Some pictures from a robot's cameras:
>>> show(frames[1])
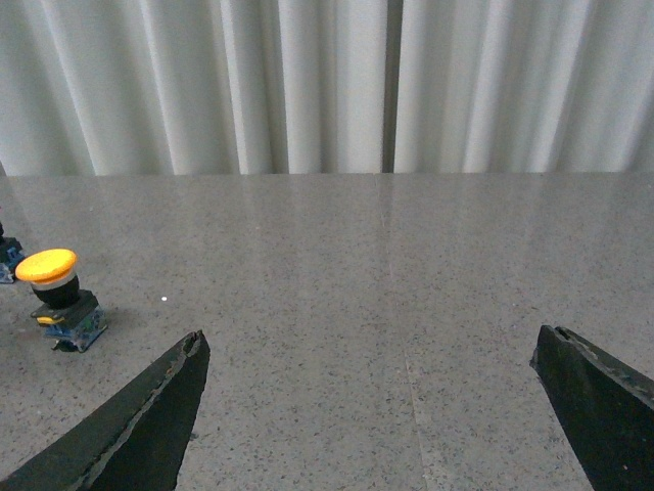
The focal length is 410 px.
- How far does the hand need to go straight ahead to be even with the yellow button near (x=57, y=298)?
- about 16.0 centimeters
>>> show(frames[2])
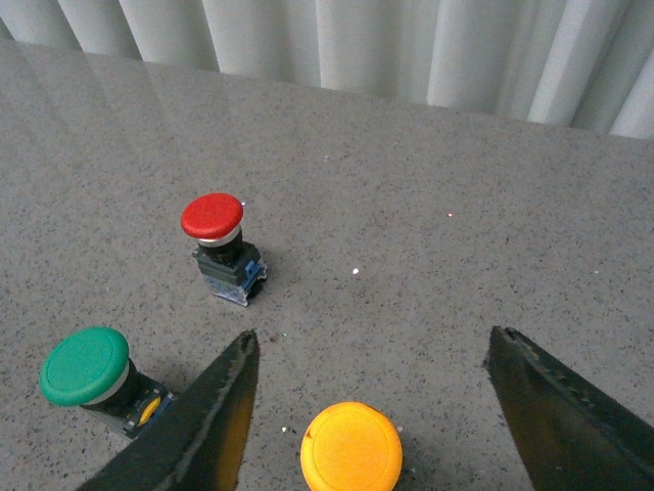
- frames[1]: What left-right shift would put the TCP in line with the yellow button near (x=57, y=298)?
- left: 20.5 centimeters
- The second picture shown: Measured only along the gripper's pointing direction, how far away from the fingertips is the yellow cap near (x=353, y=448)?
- about 1.7 centimeters
